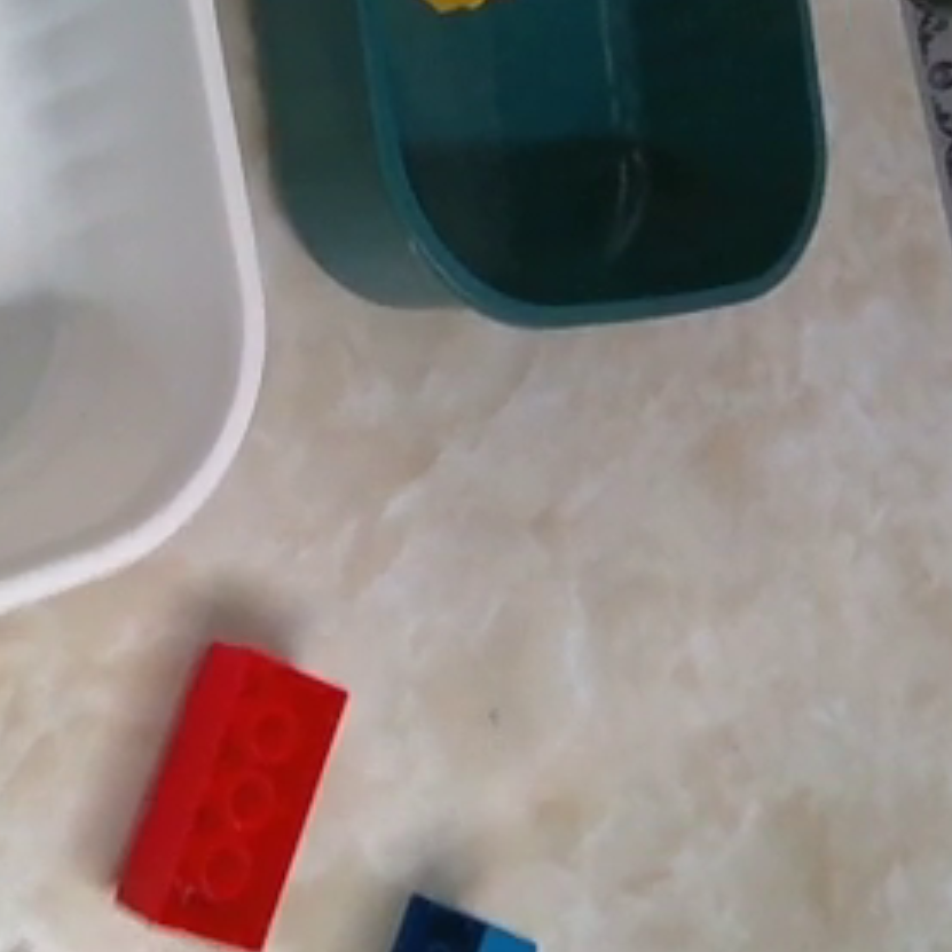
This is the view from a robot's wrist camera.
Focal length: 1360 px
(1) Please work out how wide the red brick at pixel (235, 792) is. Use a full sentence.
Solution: Measured across, the red brick at pixel (235, 792) comes to 3.7 centimetres.
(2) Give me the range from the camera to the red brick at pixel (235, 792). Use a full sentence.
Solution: The distance from the camera to the red brick at pixel (235, 792) comes out to 31.4 centimetres.
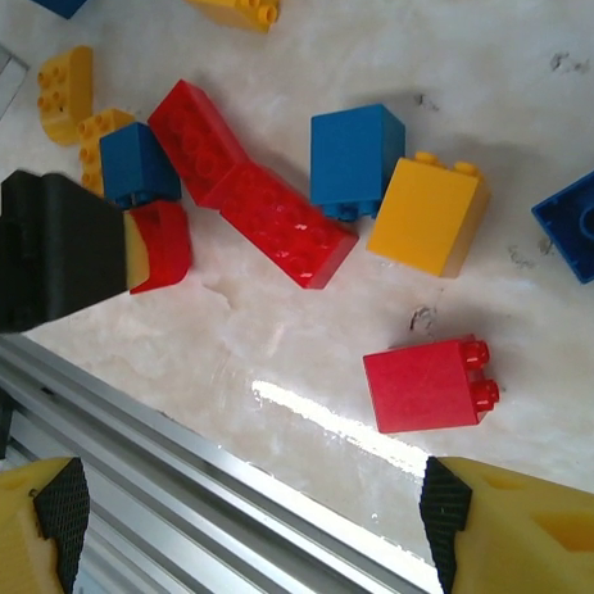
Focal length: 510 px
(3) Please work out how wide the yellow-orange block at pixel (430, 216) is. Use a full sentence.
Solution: Measured across, the yellow-orange block at pixel (430, 216) comes to 4.0 centimetres.
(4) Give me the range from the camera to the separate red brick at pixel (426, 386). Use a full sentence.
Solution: The distance from the camera to the separate red brick at pixel (426, 386) comes out to 19.0 centimetres.
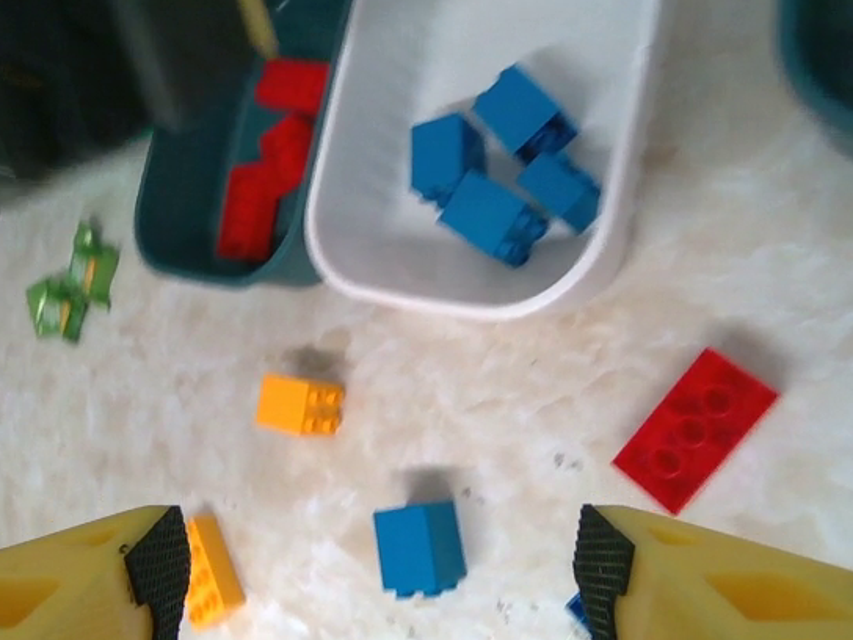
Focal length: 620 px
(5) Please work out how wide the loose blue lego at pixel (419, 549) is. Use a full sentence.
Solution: Measured across, the loose blue lego at pixel (419, 549) comes to 4.4 centimetres.
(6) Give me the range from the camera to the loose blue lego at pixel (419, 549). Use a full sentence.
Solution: The distance from the camera to the loose blue lego at pixel (419, 549) comes out to 29.8 centimetres.
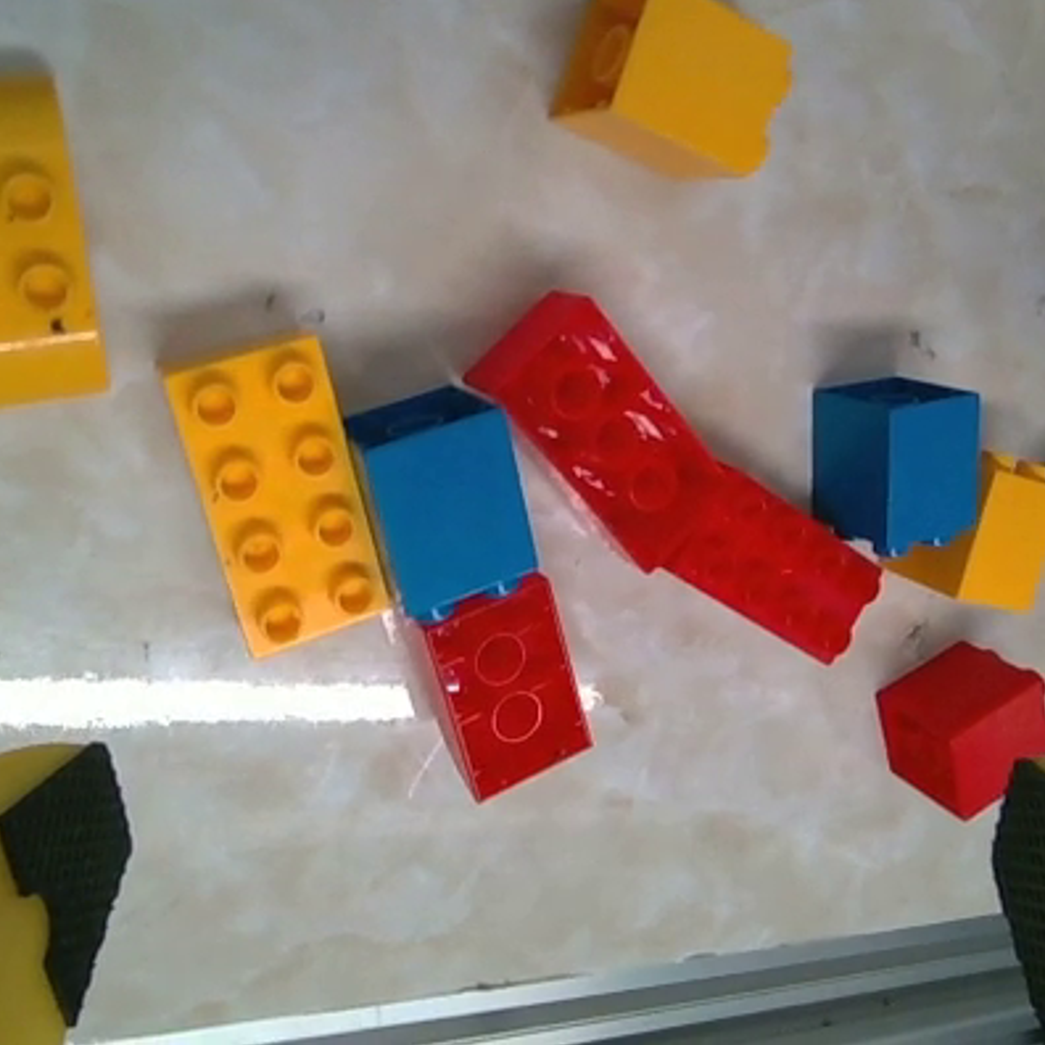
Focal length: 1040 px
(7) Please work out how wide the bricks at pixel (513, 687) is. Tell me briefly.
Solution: Measured across, the bricks at pixel (513, 687) comes to 3.3 centimetres.
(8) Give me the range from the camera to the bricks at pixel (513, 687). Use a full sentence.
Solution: The distance from the camera to the bricks at pixel (513, 687) comes out to 24.2 centimetres.
